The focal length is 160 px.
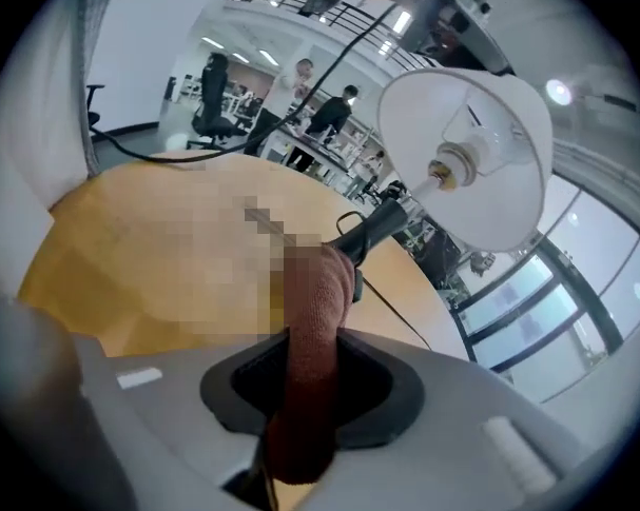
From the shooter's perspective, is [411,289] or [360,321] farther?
[411,289]

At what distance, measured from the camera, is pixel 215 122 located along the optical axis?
1.140m

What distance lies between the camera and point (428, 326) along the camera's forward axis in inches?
12.43

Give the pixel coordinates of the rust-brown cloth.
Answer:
(314,334)

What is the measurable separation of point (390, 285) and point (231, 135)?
202.4 centimetres

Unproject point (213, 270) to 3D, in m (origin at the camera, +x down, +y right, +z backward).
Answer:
(0.015, -0.106, -0.140)

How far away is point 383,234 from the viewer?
162 millimetres

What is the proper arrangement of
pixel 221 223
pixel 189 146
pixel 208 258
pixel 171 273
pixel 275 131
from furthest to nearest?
pixel 189 146
pixel 275 131
pixel 221 223
pixel 208 258
pixel 171 273

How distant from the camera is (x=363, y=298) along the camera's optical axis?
247 mm

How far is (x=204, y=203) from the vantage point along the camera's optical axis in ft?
0.593

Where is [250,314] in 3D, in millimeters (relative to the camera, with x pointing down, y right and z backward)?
(55, -64, -136)

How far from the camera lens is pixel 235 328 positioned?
121 mm

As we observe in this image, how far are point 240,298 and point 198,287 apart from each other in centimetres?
4.1

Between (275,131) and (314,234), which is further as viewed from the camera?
(275,131)

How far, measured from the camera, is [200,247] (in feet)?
0.476

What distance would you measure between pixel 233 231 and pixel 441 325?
53.3 cm

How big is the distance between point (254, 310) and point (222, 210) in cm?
14.7

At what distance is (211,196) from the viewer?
197 millimetres
